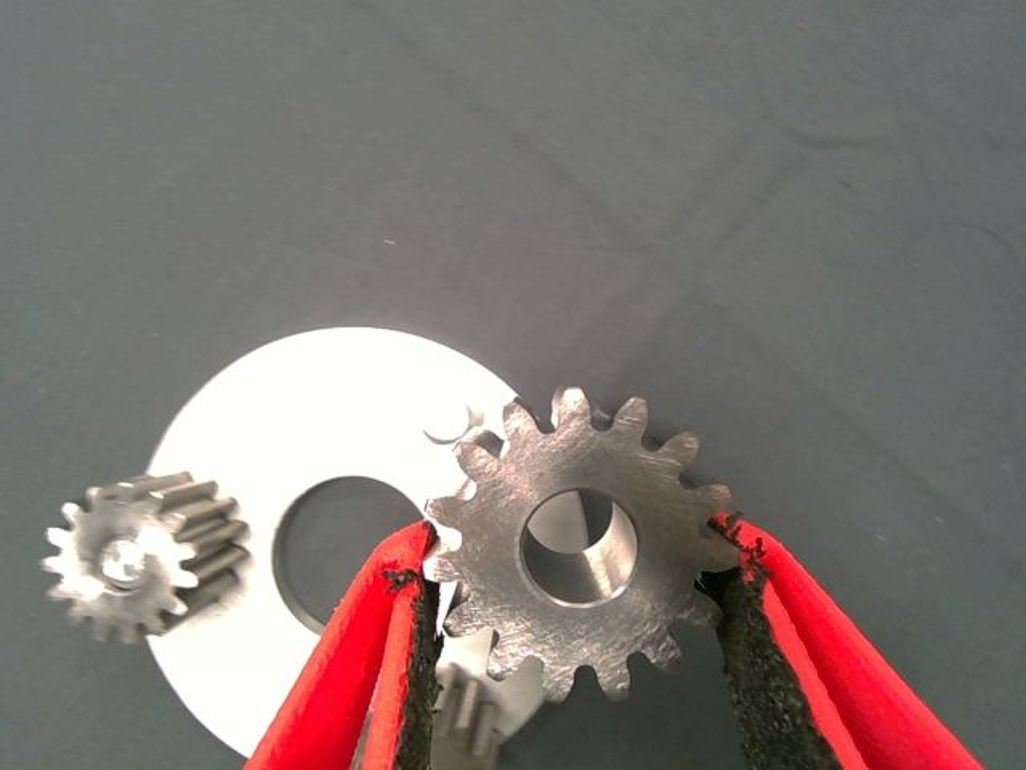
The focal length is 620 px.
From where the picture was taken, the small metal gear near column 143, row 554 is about 15.8 centimetres away.
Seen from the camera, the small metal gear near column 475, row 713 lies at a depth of 17.2 centimetres.
